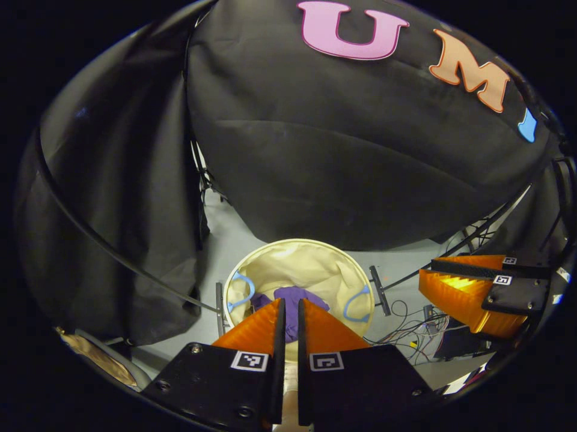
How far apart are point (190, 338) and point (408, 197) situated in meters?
0.98

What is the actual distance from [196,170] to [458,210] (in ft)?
3.30

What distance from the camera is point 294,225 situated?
0.72 metres

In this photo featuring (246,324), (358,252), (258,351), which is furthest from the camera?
(358,252)

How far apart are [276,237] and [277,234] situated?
2.2 centimetres

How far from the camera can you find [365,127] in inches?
16.98

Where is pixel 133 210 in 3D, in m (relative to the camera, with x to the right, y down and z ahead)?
(-0.424, -0.018, 0.399)

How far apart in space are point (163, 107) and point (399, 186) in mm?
770

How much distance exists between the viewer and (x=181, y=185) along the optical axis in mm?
520

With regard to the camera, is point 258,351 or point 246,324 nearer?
point 258,351

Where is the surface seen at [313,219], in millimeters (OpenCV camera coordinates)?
(90, 14, 691)

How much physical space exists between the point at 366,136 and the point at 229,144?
0.40 metres

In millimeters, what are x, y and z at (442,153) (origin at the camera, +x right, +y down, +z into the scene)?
(453, -214, 405)

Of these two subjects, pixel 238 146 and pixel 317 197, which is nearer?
pixel 238 146

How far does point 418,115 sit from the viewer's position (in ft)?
1.16

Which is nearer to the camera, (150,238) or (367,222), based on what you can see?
(150,238)

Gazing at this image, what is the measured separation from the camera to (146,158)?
396mm

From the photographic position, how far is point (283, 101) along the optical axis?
1.411 ft

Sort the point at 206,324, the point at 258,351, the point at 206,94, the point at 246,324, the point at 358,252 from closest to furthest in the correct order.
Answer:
the point at 258,351, the point at 246,324, the point at 206,94, the point at 206,324, the point at 358,252

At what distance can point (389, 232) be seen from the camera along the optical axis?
0.71 m

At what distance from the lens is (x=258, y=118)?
1.546 feet

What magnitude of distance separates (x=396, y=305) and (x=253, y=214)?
856 mm

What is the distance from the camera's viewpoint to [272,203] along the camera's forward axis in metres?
0.65
